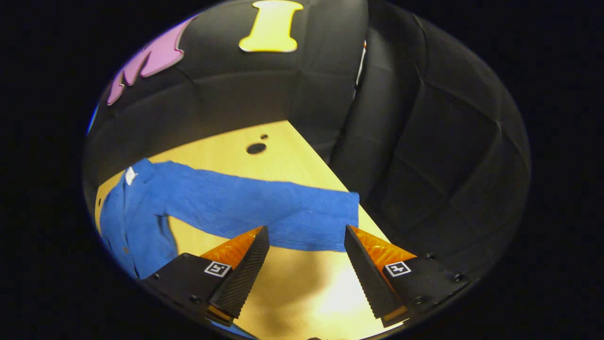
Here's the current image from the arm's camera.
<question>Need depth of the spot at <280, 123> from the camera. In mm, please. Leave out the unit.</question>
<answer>505</answer>
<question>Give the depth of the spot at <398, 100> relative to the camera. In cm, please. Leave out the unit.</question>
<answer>39.1</answer>
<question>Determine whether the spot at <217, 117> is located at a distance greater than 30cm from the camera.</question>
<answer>Yes</answer>
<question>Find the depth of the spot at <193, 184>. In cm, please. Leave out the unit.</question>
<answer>26.9</answer>
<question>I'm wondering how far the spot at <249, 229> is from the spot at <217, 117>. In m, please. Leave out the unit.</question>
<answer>0.411</answer>
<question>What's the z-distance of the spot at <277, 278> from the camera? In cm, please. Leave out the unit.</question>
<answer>15.1</answer>
